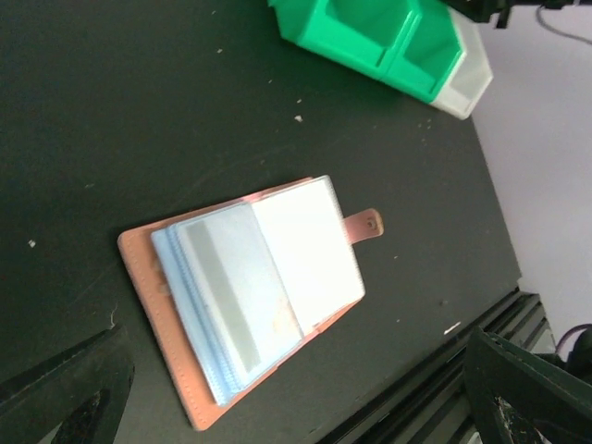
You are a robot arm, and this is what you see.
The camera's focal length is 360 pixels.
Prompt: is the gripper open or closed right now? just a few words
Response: it's wide open

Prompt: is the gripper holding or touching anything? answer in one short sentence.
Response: no, it isn't holding or touching anything.

Prompt: The green bin at (370, 42): how much farther than the salmon-pink card holder at (251, 296) (centimeters)? No need to be exact. Tell me briefly.
Response: by 12 centimeters

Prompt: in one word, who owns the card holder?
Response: unknown

Prompt: At what distance from the camera does the spot at (498, 120) appear (centimeters)? No need to be exact. Tell me briefly.
Response: About 70 centimeters from the camera.

